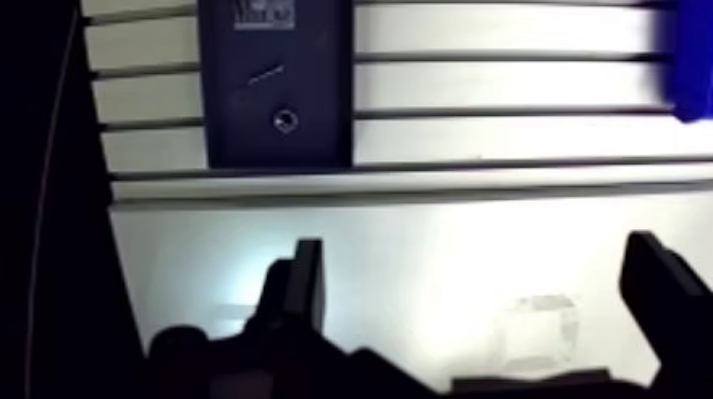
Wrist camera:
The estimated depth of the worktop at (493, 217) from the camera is 56.1 cm.
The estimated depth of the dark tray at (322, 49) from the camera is 50.3 cm.
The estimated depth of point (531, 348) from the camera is 62.3 cm.
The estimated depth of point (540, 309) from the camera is 60.2 cm.
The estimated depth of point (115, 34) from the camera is 50.4 cm.
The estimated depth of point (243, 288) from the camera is 59.9 cm.
